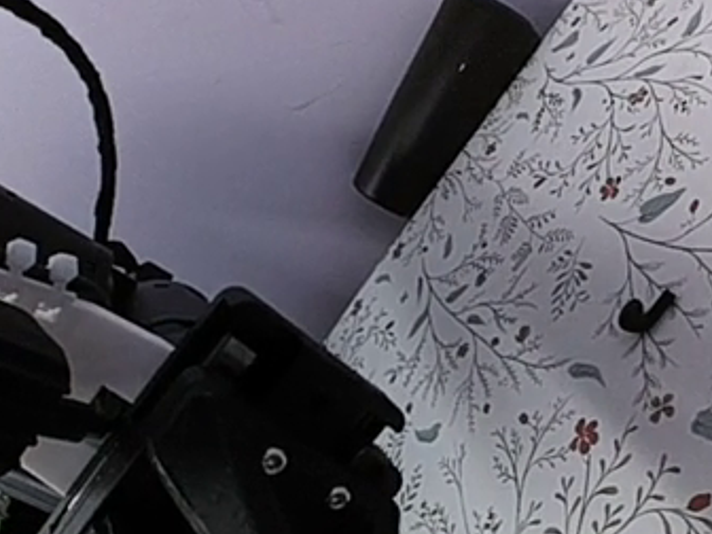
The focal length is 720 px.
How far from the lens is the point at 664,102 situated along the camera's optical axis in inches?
16.44

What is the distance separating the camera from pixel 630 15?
0.505 metres

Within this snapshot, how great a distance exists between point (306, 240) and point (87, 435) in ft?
1.833

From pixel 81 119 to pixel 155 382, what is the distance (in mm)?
544

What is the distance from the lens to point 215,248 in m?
0.714

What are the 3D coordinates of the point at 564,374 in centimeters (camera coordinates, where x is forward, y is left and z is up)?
(37.0, -11.1, -5.6)

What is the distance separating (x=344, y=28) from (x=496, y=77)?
15.2cm

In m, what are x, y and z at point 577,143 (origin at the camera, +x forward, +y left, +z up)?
(0.480, -0.152, 0.088)

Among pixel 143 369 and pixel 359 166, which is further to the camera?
pixel 359 166

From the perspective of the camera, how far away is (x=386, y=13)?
0.662 metres

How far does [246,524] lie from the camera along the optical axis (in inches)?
5.29

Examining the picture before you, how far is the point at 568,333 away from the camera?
386 millimetres

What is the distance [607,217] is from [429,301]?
172 mm

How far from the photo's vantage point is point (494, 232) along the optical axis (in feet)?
1.689

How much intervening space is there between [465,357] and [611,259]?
122 millimetres

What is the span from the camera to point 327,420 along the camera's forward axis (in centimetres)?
18.9

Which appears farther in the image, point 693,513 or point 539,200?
point 539,200

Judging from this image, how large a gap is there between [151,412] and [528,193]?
38.7 cm

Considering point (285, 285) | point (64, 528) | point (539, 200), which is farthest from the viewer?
point (285, 285)

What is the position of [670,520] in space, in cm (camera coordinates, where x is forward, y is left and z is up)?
(26.4, -13.0, -10.1)

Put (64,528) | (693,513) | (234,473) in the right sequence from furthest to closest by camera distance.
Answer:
(693,513)
(64,528)
(234,473)

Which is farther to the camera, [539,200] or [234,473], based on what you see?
[539,200]

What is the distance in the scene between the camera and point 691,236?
340mm
